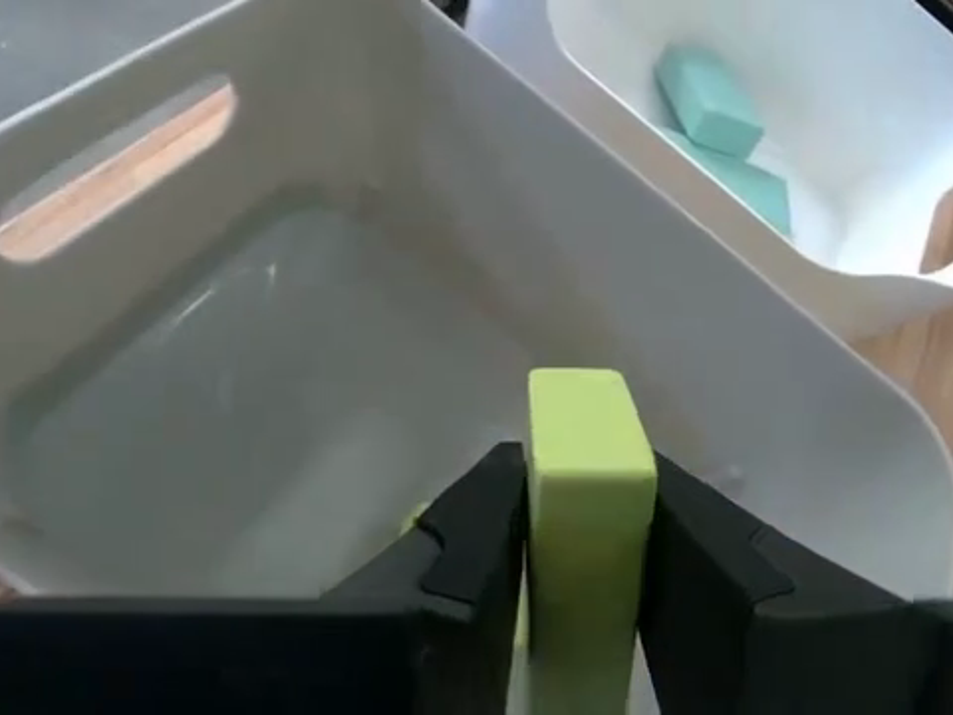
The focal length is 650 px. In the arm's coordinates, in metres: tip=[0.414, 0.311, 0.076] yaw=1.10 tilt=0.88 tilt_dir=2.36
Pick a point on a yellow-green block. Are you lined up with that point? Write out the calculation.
Yellow-green block: at (590, 499)
Spot straight below the gripper: (579, 476)
Error right in the picture ≈ -0.010 m
Error up in the picture ≈ -0.011 m
Picture right, in the arm's axes = (cos(yaw), sin(yaw)) = (cos(1.10), sin(1.10)) = (0.454, 0.891)
Picture up, in the arm's axes = (-sin(yaw), cos(yaw)) = (-0.891, 0.454)
Move = error right × picture right + error up × picture up = -0.010 × (0.454, 0.891) + (-0.011) × (-0.891, 0.454) = (0.005, -0.014) m
New position = tip + move = (0.414, 0.311) + (0.005, -0.014) = (0.419, 0.297) m
Distance to move = √(0.005² + (-0.014)²) = 0.015 m
Lined up (within 0.02 m)? 0.015 < 0.02, so yes
